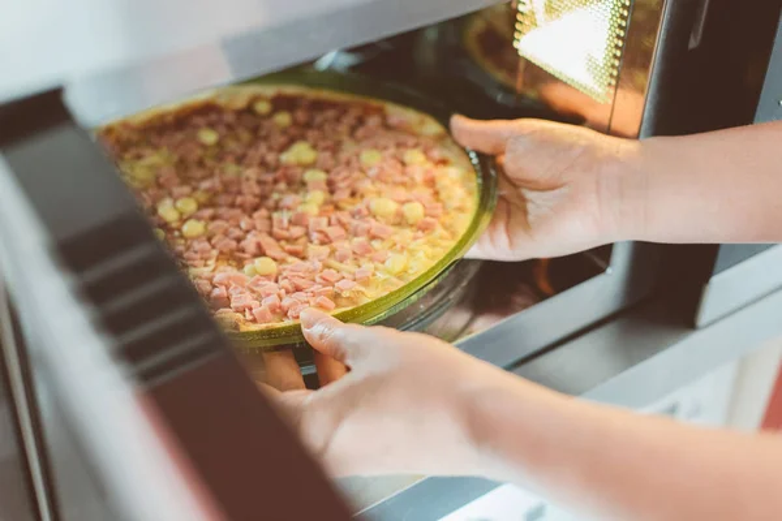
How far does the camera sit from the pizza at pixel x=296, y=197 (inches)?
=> Approximately 37.7 inches.
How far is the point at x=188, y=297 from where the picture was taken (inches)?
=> Approximately 23.7 inches.
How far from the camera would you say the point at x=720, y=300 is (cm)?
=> Approximately 98.5 centimeters.
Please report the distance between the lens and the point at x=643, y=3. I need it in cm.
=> Approximately 81.7 centimeters.
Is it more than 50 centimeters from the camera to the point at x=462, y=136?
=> Yes.
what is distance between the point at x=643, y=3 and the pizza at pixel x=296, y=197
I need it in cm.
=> Approximately 28.4 centimeters.
